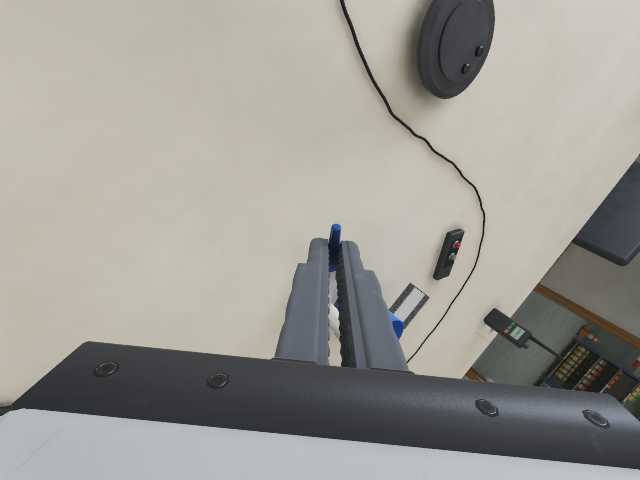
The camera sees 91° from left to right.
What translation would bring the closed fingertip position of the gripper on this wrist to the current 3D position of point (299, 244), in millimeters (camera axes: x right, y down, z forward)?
(-38, -4, 245)

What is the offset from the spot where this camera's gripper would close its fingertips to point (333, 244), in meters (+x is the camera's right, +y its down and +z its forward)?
(0.000, -0.008, -0.012)

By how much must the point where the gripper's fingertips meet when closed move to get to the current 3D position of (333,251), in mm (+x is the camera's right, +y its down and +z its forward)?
(0, -3, -7)

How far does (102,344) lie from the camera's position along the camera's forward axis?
75 millimetres

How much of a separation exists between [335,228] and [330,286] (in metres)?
0.065

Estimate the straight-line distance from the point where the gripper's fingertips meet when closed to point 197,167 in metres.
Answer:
0.201

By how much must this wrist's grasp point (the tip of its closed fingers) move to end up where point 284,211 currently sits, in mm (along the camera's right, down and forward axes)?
(-55, -48, 205)

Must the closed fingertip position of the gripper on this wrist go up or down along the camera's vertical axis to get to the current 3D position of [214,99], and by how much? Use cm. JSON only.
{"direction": "up", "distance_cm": 14.7}

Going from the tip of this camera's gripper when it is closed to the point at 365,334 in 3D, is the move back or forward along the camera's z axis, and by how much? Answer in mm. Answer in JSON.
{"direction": "back", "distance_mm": 101}

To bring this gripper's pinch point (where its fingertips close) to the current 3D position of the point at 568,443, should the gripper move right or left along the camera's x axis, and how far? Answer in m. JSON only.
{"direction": "right", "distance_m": 0.041}

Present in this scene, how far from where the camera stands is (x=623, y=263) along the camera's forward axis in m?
1.264

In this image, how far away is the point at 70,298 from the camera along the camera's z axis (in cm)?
32.2

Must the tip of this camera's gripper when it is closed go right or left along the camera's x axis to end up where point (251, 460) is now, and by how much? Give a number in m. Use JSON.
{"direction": "left", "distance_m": 0.019}

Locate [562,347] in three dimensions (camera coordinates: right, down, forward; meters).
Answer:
(5.452, 2.417, 7.094)

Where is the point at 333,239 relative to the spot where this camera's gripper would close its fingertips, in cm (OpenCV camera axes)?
(0.0, -1.1, -1.5)

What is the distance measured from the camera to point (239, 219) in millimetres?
383

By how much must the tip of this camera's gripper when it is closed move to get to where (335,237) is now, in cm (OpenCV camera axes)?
(0.1, -1.2, -1.7)

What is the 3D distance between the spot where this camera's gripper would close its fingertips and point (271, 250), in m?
0.236
